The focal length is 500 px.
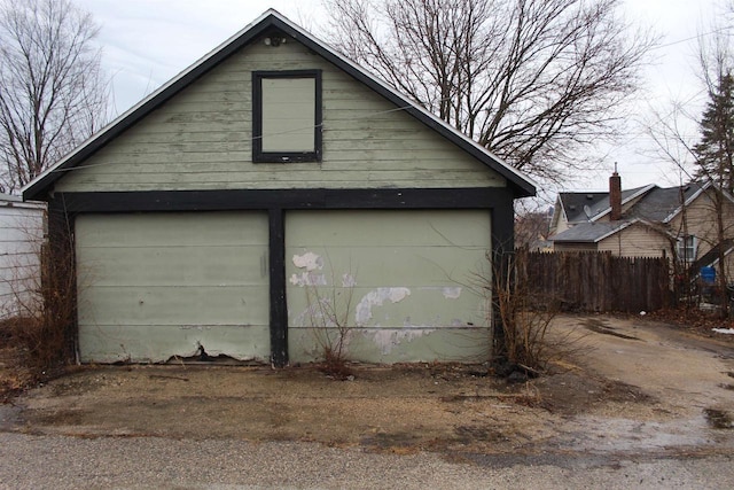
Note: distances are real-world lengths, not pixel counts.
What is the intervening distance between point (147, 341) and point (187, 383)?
1378 mm

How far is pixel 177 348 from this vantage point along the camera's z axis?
313 inches

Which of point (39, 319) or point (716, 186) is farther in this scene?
point (716, 186)

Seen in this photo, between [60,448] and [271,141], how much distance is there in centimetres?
482

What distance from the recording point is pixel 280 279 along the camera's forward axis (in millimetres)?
7766

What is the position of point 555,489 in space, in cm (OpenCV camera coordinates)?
(154, 199, 410)

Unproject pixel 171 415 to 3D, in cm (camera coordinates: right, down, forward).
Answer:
(-228, 199, 585)

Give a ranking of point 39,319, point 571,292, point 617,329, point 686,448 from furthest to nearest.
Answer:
point 571,292 > point 617,329 > point 39,319 > point 686,448

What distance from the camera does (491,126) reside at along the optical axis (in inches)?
784

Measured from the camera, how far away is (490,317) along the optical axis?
25.4 feet

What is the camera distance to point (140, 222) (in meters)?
8.01

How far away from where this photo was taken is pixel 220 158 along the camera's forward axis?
7773 mm

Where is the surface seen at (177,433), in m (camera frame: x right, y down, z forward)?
(-2.02, 2.00, 5.33)

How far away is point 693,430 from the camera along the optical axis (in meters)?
5.46

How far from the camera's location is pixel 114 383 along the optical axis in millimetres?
7105

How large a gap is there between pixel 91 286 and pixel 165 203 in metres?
1.83

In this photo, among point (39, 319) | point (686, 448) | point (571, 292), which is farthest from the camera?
point (571, 292)

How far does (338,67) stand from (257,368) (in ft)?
15.7

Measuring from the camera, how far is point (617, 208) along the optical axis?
29.2 metres

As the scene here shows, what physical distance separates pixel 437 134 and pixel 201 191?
3.74m

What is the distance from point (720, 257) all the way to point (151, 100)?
46.3 ft

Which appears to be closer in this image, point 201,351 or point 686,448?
point 686,448
